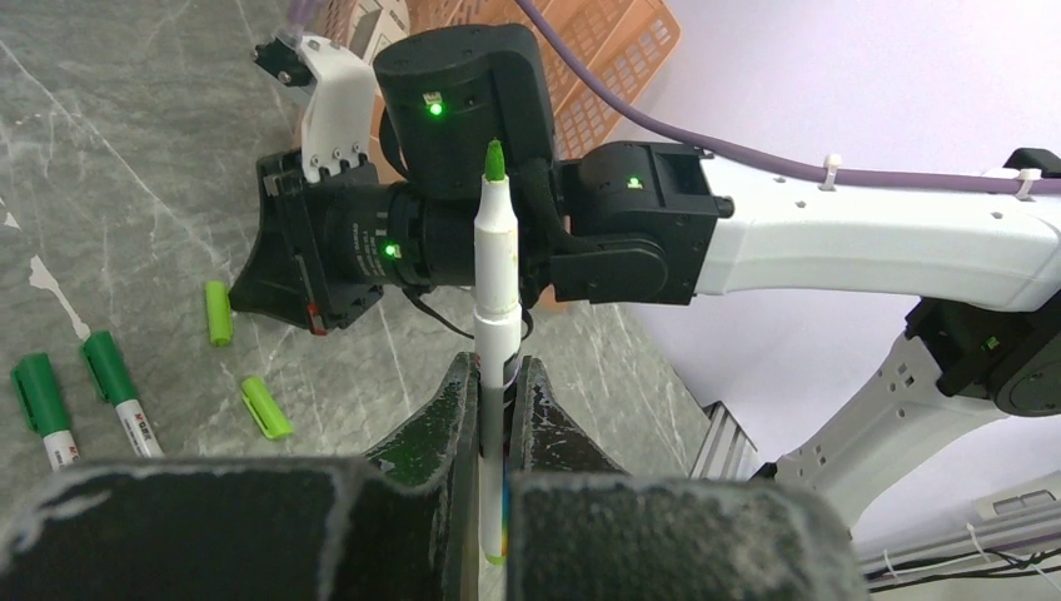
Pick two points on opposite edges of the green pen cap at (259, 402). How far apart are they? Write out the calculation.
Physical size ≈ 4.2 cm
Edge pixels: (245, 380), (281, 437)
Size in pixels = √((281 - 245)² + (437 - 380)²) = 67 px
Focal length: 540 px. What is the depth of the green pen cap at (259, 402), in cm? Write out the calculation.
Depth = focal length · physical size / size in pixels = 540 · 4.2 / 67 = 33.9 cm
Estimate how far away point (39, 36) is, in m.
0.37
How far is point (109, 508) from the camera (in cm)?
3.2
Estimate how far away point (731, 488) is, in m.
0.03
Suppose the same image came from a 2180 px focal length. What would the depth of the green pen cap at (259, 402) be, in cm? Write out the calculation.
Depth = focal length · physical size / size in pixels = 2180 · 4.2 / 67 = 136.7 cm
